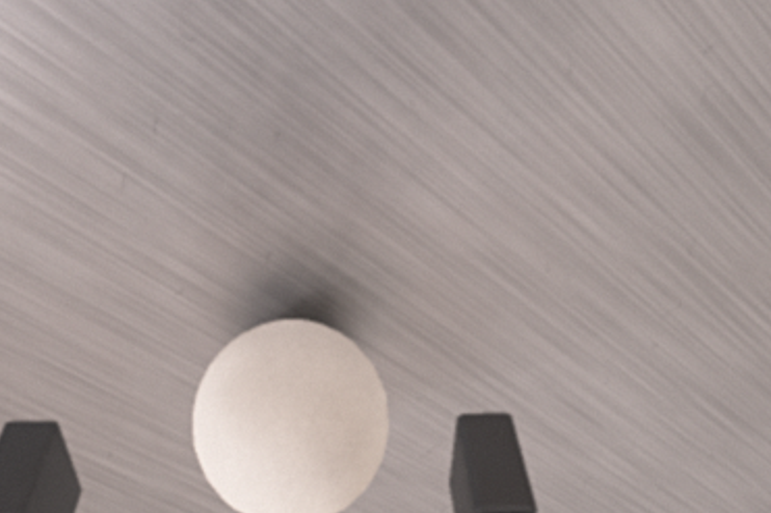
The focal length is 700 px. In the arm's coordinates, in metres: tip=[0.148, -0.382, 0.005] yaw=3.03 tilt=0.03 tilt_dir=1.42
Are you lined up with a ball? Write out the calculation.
Ball: at (289, 422)
Spot straight below the gripper: (278, 251)
Gap right in the image ~ 0.003 m
Gap up in the image ~ -0.014 m
Image right, in the arm's axes = (cos(yaw), sin(yaw)) = (cos(3.03), sin(3.03)) = (-0.994, 0.111)
Image up, in the arm's axes = (-sin(yaw), cos(yaw)) = (-0.111, -0.994)
Move = gap right * image right + gap up * image up = 0.003 * (-0.994, 0.111) + (-0.014) * (-0.111, -0.994) = (-0.001, 0.014) m
Goal = tip + move = (0.148, -0.382) + (-0.001, 0.014) = (0.147, -0.368) m
Length of the move = sqrt((-0.001)**2 + 0.014**2) = 0.014 m
Lined up (within 0.02 m)? 0.014 < 0.02, so yes
